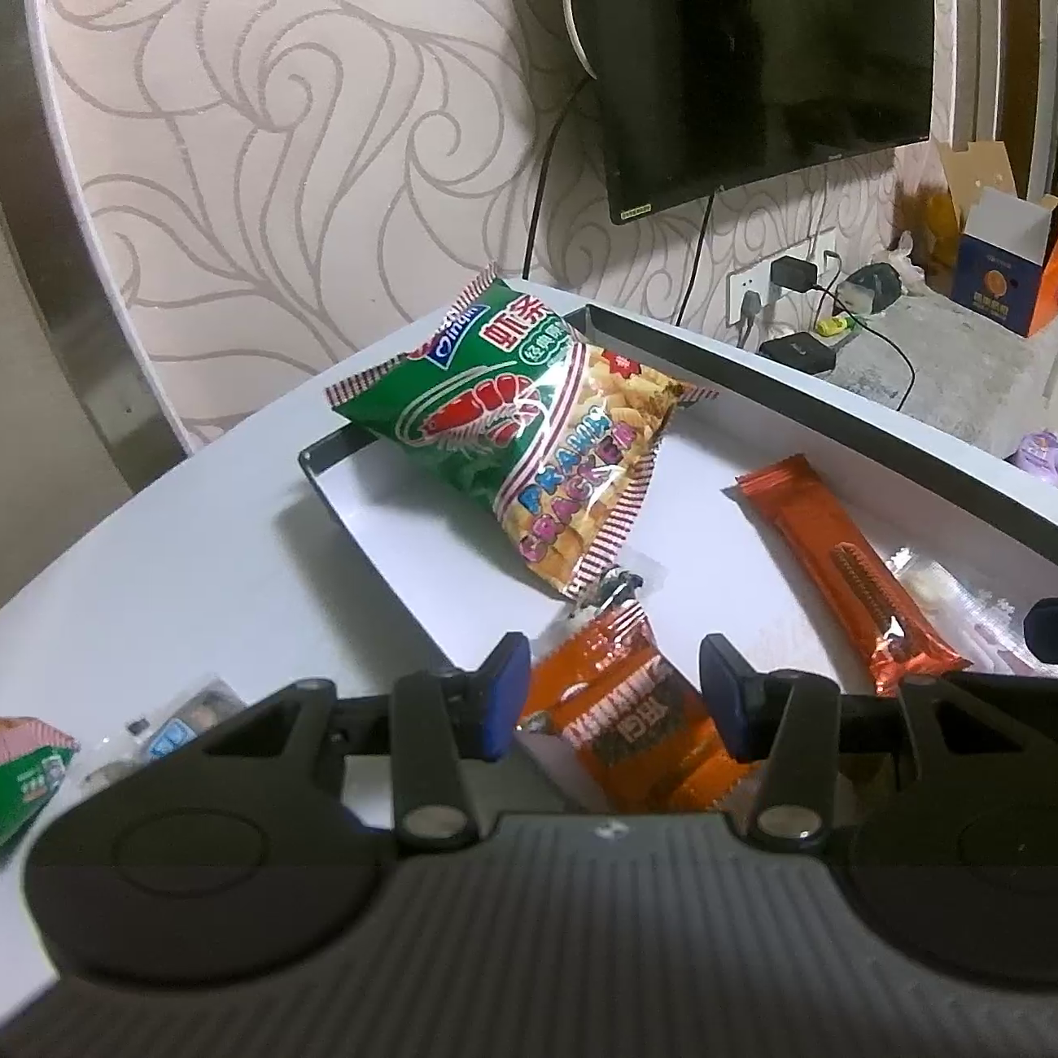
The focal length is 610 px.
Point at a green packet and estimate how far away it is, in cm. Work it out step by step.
Location: (544, 424)
Endpoints: (435, 333), (641, 501)
Apparent size = sqrt((641 - 435)^2 + (501 - 333)^2) = 266 px
Real size ≈ 10.5 cm
Depth = focal length * real size / apparent size = 610 * 10.5 / 266 = 24.1 cm
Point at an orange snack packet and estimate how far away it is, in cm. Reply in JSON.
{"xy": [887, 630], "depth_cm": 18.0}
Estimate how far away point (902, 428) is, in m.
0.280
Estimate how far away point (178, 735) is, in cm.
15.8
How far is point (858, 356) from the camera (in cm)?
98.7
